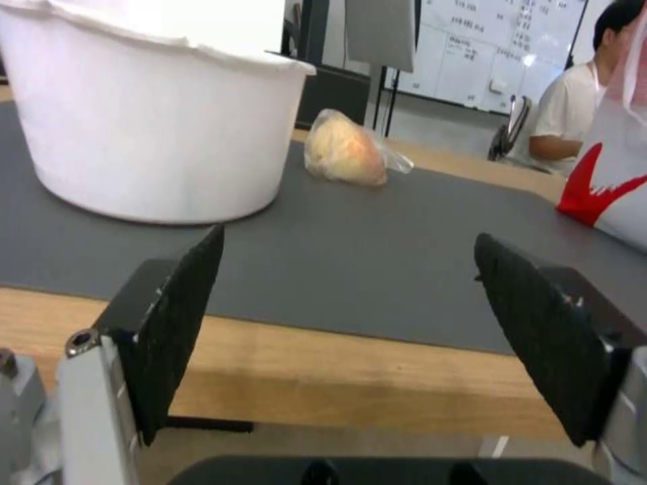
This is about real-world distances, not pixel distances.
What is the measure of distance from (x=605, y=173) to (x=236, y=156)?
0.504m

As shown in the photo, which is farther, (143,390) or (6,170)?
(6,170)

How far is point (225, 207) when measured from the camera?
0.236m

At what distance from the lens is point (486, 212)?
1.352 ft

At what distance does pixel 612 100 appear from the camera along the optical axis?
1.416 ft

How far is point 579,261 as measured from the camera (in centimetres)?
33.7

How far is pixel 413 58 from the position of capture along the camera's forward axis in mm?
1749

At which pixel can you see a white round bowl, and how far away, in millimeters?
(155, 122), 186 millimeters

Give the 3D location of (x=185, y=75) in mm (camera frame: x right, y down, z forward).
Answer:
(-77, -70, 180)

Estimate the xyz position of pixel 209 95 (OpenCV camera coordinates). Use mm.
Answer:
(-67, -66, 191)

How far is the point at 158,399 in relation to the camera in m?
0.085

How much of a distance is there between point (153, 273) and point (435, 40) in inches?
127.86

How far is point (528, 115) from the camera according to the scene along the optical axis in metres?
2.098

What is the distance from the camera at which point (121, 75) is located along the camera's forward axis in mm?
172

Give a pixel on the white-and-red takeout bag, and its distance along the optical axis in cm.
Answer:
[609, 182], 44.0 cm

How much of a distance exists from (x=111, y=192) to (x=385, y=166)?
0.306m

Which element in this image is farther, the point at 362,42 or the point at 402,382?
the point at 362,42

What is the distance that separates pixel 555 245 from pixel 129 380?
419 millimetres

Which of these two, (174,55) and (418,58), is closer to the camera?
(174,55)
